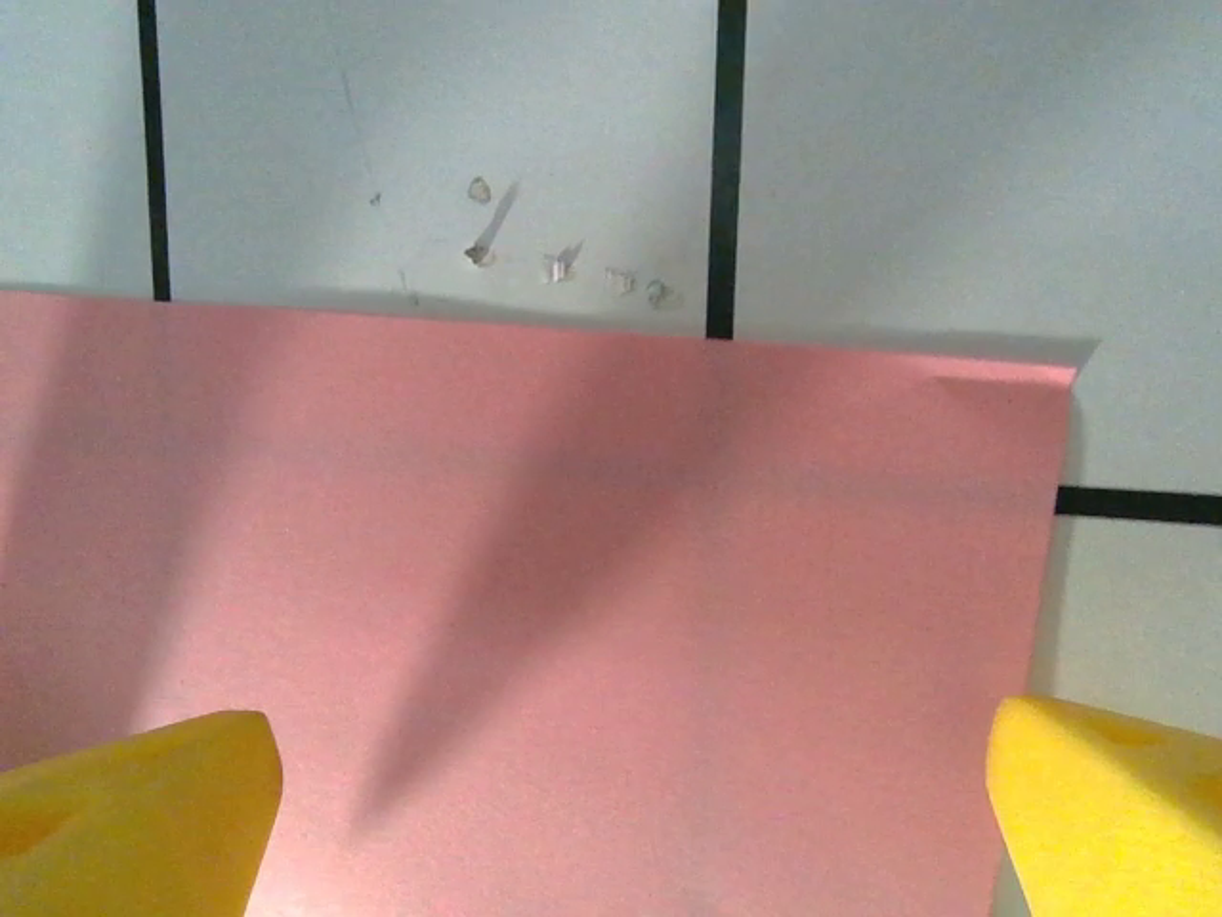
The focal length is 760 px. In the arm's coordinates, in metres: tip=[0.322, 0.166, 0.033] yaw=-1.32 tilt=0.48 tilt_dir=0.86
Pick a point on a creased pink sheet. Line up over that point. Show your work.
Creased pink sheet: at (613, 625)
Going straight down, the gripper lands at: (669, 681)
Offset right in the picture ~ -0.008 m
Offset up in the picture ~ 0.008 m
Picture right, in the arm's axes = (cos(yaw), sin(yaw)) = (cos(-1.32), sin(-1.32)) = (0.248, -0.969)
Picture up, in the arm's axes = (-sin(yaw), cos(yaw)) = (0.969, 0.248)
Move = offset right * picture right + offset up * picture up = -0.008 * (0.248, -0.969) + 0.008 * (0.969, 0.248) = (0.006, 0.010) m
Goal = tip + move = (0.322, 0.166) + (0.006, 0.010) = (0.328, 0.176) m
Length of the move = sqrt(0.006**2 + 0.010**2) = 0.012 m
Already lined up (within 0.02 m)? 0.012 < 0.02, so yes
